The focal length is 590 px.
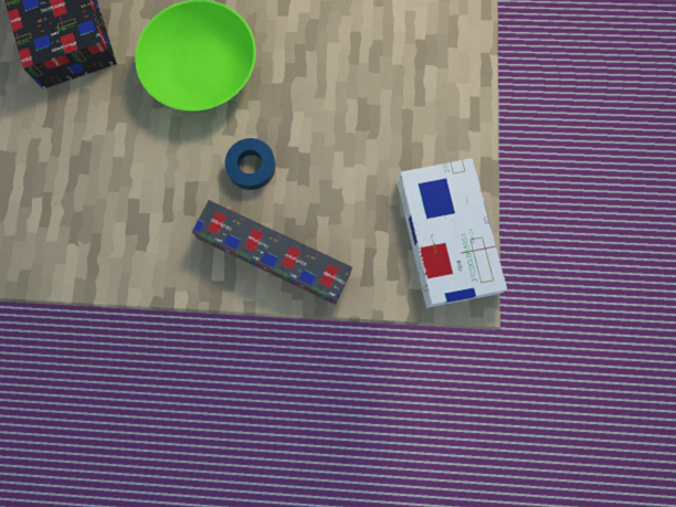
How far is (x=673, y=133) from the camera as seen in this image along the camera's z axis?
5.264 feet

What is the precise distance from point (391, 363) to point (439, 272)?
797 millimetres

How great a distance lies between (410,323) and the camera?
73.5 centimetres

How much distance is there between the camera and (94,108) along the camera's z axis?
77.7 centimetres

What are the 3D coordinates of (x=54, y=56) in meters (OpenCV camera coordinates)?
(-0.363, -0.252, 0.727)

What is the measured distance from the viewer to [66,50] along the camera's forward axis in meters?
0.730

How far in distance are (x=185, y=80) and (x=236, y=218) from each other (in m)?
0.222

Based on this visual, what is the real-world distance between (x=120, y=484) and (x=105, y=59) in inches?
41.40

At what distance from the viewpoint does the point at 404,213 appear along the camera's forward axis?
75.7 cm

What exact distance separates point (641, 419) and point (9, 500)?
1.532 meters

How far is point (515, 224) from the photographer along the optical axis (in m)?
1.544

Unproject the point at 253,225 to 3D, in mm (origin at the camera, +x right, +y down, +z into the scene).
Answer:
(-103, -34, 711)

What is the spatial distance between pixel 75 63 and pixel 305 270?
0.414 m

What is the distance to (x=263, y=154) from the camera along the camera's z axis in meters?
0.751

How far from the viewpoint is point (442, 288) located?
70.7 cm

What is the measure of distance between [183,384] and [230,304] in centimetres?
79.6

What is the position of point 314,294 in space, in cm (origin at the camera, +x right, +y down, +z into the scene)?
(-3.0, 5.1, 73.4)

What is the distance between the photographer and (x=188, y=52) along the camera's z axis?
0.792 meters
